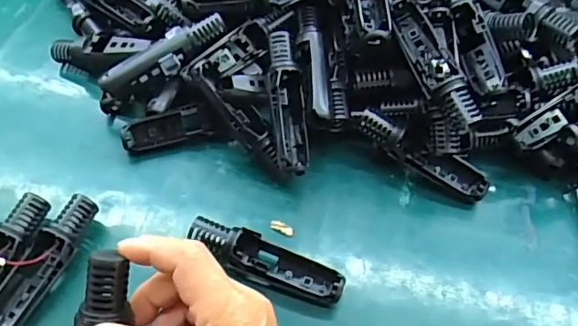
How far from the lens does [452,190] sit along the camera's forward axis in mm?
462

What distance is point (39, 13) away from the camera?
58.9cm

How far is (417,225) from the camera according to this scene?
0.446 m

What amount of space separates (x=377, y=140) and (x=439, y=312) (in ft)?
0.497

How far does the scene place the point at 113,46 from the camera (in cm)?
50.7

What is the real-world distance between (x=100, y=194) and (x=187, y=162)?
3.08 inches

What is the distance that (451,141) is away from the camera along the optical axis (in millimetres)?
435

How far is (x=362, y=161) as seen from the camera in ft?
1.609

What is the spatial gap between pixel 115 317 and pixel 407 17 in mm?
326

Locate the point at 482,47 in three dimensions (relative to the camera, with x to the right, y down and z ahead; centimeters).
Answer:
(16.7, -10.0, 46.2)

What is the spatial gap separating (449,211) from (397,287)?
88 mm

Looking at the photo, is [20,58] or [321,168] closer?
[321,168]

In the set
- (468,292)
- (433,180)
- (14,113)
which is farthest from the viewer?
(14,113)

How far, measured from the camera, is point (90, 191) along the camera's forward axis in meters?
0.453

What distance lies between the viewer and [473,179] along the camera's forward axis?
18.01 inches

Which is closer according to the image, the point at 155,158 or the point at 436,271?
the point at 436,271

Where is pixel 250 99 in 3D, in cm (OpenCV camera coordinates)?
(-3.4, -5.6, 46.9)

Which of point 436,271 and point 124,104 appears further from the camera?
point 124,104

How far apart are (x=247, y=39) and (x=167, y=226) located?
0.195 meters

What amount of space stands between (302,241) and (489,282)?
0.149 metres

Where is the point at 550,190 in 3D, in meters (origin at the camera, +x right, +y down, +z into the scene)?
(0.234, 0.024, 0.482)

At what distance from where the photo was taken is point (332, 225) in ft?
1.462

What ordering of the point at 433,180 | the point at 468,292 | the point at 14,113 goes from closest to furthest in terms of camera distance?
the point at 468,292 → the point at 433,180 → the point at 14,113
